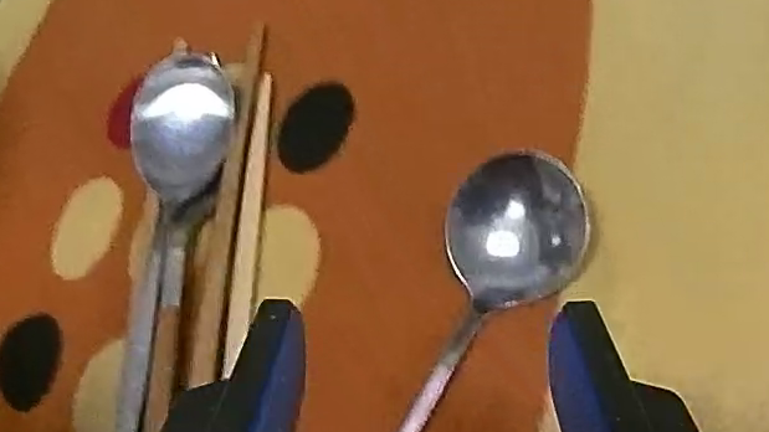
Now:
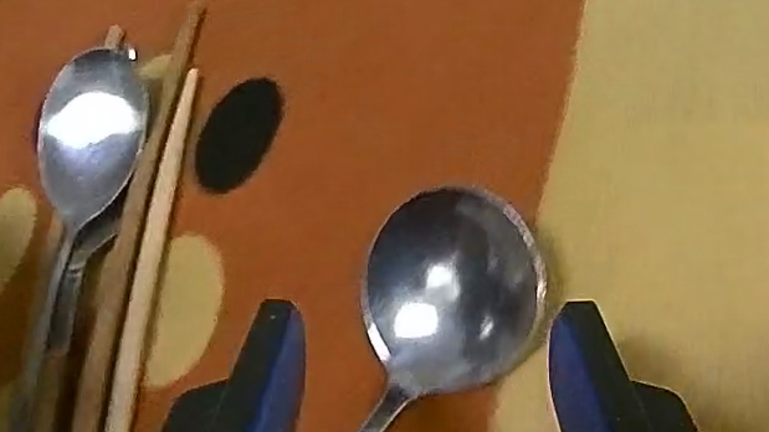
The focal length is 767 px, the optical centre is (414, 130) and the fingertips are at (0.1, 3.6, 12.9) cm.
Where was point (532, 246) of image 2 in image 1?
[581, 195]
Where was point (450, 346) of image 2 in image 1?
[529, 262]
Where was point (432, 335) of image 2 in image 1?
[514, 255]
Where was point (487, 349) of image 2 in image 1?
[556, 266]
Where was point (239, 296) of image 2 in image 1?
[333, 253]
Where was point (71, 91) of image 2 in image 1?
[162, 88]
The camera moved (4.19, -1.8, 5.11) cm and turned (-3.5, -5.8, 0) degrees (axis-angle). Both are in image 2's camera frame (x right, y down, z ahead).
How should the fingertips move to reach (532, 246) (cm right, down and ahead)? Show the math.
Match in image 1: (581, 195)
Lens distortion: small
Without the rotation = (581, 195) rotated by (3.5, 5.8, 0) degrees = (664, 149)
Shift in x = 664 - 532 = 132 px
Pixels from centre = 664 - 414 = 250 px
Depth = (focal length · move right - pixels from centre · move ahead) / shift = (767 · 4.19 - 250 · 5.11) / 132 = (3213.73 - 1277.5) / 132 = 1936.23 / 132 = 14.7 cm
Right of the camera = (x - centre x) · depth / focal length = (532 - 414) · 14.7 / 767 = 2.3 cm
Down from the camera = (y - centre y) · depth / focal length = (246 - 130) · 14.7 / 767 = 2.2 cm
Offset = (right, down, depth) - fingertips = (2.3, 2.2, 14.7) - (0.1, 3.6, 12.9) = (2.2, -1.4, 1.8) cm
If I closed now, would that point be between the fingertips? no
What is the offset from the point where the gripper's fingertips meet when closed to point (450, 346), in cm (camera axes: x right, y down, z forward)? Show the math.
Match in image 1: (529, 262)
Lens distortion: small
Without the rotation = (529, 262) rotated by (3.5, 5.8, 0) degrees = (609, 216)
Shift in x = 609 - 450 = 159 px
Pixels from centre = 609 - 414 = 195 px
Depth = (focal length · move right - pixels from centre · move ahead) / shift = (767 · 4.19 - 195 · 5.11) / 159 = (3213.73 - 996.45) / 159 = 2217.28 / 159 = 13.9 cm
Right of the camera = (x - centre x) · depth / focal length = (450 - 414) · 13.9 / 767 = 0.7 cm
Down from the camera = (y - centre y) · depth / focal length = (346 - 130) · 13.9 / 767 = 3.9 cm
Offset = (right, down, depth) - fingertips = (0.7, 3.9, 13.9) - (0.1, 3.6, 12.9) = (0.6, 0.3, 1.0) cm
If I closed now, would that point be between the fingertips? maybe
